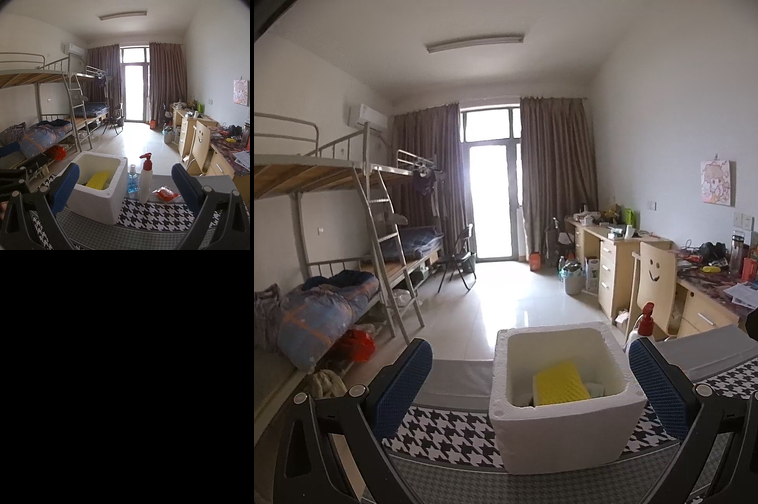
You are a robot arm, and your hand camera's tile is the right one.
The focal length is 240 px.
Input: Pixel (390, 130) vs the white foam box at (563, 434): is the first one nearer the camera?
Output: no
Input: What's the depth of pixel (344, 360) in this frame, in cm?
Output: 130.4
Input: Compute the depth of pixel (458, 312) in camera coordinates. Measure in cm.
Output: 232.8
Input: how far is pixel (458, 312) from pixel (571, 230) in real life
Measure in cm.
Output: 192.1
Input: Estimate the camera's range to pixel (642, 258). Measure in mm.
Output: 1197
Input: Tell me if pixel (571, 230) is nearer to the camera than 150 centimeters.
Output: no
